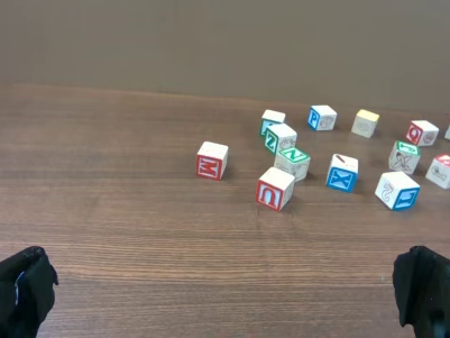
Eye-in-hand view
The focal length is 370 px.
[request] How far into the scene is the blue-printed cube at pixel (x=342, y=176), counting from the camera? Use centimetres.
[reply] It's 42 cm away.
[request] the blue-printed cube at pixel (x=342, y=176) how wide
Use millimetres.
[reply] Roughly 32 mm.
